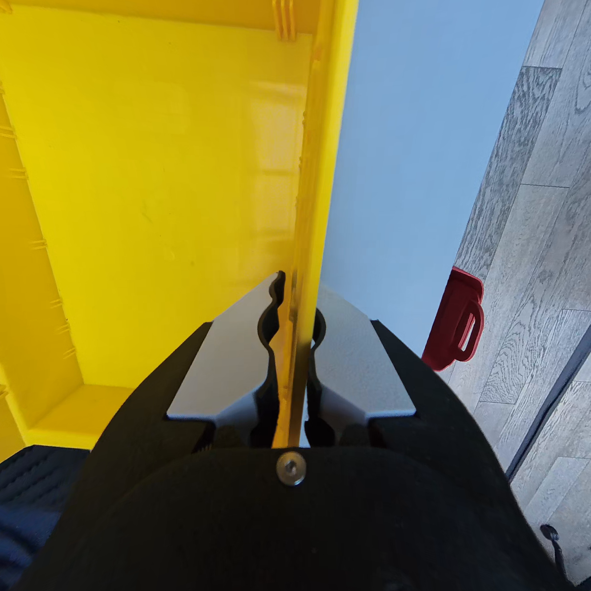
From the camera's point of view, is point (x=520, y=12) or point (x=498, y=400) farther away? Point (x=498, y=400).
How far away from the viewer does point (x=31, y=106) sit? ~5.9 in.
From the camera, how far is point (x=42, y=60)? ~5.6 in.
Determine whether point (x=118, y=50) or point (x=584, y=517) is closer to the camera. Point (x=118, y=50).
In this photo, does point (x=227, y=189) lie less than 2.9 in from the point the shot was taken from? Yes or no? No.
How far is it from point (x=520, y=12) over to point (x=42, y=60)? ~10.3 in.
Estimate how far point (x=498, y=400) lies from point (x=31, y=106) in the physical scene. ~62.3 in.
